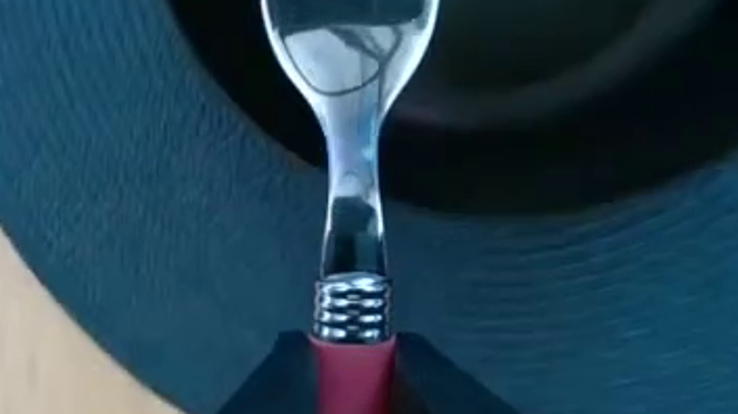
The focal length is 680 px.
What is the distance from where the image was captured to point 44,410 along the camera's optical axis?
0.243 meters

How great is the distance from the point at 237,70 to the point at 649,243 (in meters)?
0.136

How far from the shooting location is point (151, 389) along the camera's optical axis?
0.236 m

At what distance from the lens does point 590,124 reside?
206 mm

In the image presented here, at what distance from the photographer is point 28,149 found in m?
0.226

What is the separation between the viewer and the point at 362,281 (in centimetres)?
9.6

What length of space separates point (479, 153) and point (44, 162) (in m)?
0.147

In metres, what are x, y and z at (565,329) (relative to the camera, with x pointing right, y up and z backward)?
(0.060, -0.038, -0.217)

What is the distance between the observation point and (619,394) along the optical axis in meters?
0.217

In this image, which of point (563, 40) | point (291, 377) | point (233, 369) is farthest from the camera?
point (233, 369)

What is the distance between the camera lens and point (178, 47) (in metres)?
0.217

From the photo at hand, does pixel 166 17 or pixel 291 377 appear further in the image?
pixel 166 17

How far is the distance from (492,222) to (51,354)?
16.7 cm

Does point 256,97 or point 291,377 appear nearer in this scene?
point 291,377

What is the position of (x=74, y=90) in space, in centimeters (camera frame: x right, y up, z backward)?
(-10.0, 4.0, -22.2)

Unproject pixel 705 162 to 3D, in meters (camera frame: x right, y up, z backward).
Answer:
(0.094, 0.012, -0.206)

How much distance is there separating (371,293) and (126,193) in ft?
0.511

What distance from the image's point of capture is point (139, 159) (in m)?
0.224

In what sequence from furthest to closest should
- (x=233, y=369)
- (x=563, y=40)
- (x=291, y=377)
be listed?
(x=233, y=369)
(x=563, y=40)
(x=291, y=377)

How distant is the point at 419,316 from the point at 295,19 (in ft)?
0.446

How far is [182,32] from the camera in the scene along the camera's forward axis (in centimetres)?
21.6

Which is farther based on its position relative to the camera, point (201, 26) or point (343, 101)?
point (201, 26)
